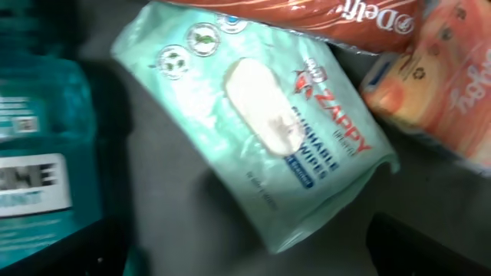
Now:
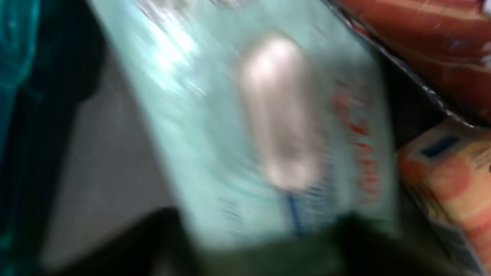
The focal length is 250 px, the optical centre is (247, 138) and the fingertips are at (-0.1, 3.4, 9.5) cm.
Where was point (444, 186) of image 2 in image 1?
[389, 102]
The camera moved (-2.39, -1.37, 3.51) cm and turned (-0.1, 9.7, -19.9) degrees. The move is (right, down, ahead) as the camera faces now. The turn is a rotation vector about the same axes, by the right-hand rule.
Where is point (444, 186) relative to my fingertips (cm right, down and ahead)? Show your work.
In image 1: (389, 102)
Lens distortion: small
Corrected for the turn = (389, 102) rotated by (0.1, -9.7, 19.9) degrees = (342, 144)
Parallax in x = 342 - 444 = -102 px
Pixels from centre = 342 - 247 = 95 px
Depth = (focal length · move right - pixels from centre · move ahead) / parallax = (250 · (-2.39) - 95 · 3.51) / (-102) = (-597.5 - 333.45) / (-102) = -930.95 / (-102) = 9.1 cm
Right of the camera = (x - centre x) · depth / focal length = (444 - 247) · 9.1 / 250 = 7.2 cm
Down from the camera = (y - centre y) · depth / focal length = (186 - 138) · 9.1 / 250 = 1.7 cm
From the fingertips = (right, down, depth) - fingertips = (7.2, 1.7, 9.1) - (-0.1, 3.4, 9.5) = (7.3, -1.7, -0.4) cm
Is that point where the fingertips would close? no
